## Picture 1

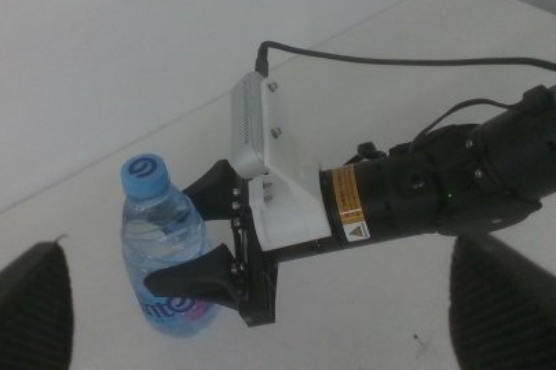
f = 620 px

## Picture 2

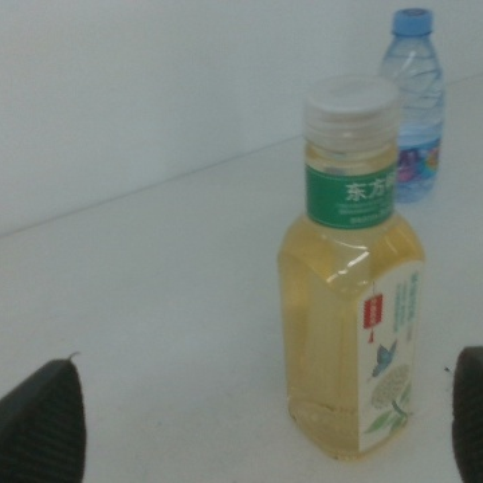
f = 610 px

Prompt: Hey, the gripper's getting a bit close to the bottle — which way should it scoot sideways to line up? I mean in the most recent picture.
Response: right

